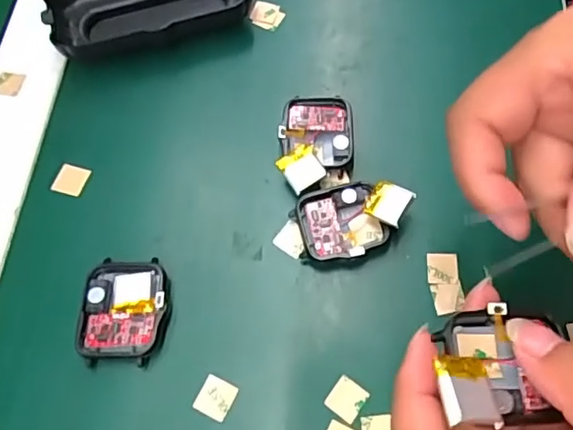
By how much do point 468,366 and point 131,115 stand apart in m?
0.231

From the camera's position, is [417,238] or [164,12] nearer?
[417,238]

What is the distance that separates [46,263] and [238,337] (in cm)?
10.2

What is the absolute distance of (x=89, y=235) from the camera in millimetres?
307

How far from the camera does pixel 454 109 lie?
0.196m

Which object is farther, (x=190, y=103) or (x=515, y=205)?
(x=190, y=103)

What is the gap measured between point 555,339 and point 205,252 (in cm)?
17.4

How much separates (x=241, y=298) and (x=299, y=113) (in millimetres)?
102

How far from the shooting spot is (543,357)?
0.589 ft

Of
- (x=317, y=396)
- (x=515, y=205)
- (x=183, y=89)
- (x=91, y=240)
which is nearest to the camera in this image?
(x=515, y=205)

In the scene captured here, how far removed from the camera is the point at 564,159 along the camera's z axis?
197 millimetres

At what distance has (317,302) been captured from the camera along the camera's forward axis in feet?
0.947

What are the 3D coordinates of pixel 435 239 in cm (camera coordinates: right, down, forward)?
(7.7, 1.3, 29.2)

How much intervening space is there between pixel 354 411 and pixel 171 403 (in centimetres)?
8.2

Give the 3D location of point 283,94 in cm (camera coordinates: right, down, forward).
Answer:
(-0.2, -6.9, 32.7)

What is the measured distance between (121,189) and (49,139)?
51 mm

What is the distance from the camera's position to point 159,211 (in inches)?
12.23

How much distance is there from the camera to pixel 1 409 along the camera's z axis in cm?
28.1

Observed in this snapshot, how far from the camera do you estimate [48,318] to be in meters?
0.295

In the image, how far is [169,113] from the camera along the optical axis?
0.332 meters

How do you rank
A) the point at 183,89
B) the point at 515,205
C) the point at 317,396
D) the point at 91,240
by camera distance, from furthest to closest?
the point at 183,89 → the point at 91,240 → the point at 317,396 → the point at 515,205

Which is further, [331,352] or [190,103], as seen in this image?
[190,103]

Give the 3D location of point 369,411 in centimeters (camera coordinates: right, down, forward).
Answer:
(3.8, 8.8, 26.6)
